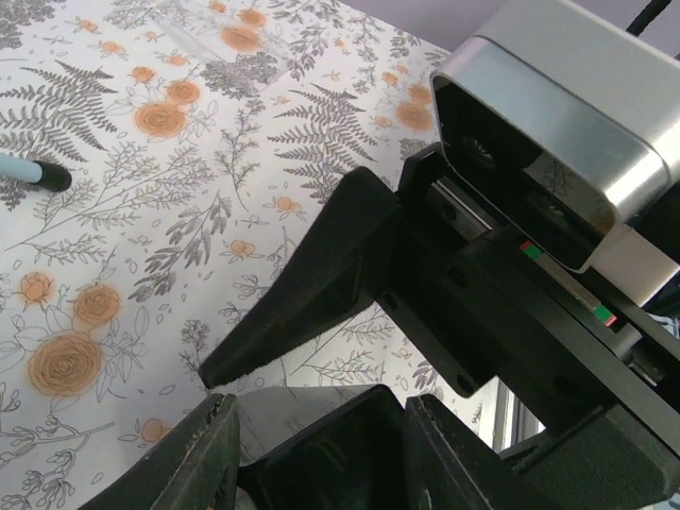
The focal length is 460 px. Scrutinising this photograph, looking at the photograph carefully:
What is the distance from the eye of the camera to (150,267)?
1.017ft

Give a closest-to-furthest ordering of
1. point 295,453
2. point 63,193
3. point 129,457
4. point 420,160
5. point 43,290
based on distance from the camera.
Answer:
1. point 295,453
2. point 420,160
3. point 129,457
4. point 43,290
5. point 63,193

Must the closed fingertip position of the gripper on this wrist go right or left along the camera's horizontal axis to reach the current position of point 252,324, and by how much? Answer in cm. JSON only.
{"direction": "left", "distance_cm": 2.2}

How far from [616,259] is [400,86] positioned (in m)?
0.418

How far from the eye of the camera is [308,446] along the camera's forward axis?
95mm

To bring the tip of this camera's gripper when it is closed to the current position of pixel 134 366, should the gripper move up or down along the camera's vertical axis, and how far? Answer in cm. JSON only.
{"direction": "down", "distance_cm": 3.4}

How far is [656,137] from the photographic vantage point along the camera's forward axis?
0.230 ft

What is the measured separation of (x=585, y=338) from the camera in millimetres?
118

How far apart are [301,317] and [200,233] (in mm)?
223

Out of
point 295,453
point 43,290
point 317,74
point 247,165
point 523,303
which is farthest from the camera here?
point 317,74

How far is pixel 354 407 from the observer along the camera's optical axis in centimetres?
10.1

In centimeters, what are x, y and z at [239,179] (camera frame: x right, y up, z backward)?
(-8.3, 6.2, -37.2)

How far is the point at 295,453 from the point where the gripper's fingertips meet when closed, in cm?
0.9

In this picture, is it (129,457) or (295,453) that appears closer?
(295,453)

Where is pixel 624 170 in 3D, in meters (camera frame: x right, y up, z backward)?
(0.043, 0.013, -0.071)

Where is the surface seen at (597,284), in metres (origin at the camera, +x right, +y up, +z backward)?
(0.070, -0.008, -0.129)

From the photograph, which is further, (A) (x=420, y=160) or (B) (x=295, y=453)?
(A) (x=420, y=160)

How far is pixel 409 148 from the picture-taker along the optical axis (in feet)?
1.488

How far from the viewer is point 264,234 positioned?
352mm

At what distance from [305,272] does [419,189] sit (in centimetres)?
4.9

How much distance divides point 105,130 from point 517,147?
361mm

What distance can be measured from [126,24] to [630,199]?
1.587 ft

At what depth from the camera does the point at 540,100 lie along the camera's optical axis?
0.077 meters

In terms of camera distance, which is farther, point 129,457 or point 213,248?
point 213,248

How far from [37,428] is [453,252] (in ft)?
0.799

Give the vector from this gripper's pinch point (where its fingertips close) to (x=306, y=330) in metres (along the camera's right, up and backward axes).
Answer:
(-0.007, 0.010, -0.050)

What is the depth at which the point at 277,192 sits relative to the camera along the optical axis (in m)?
0.377
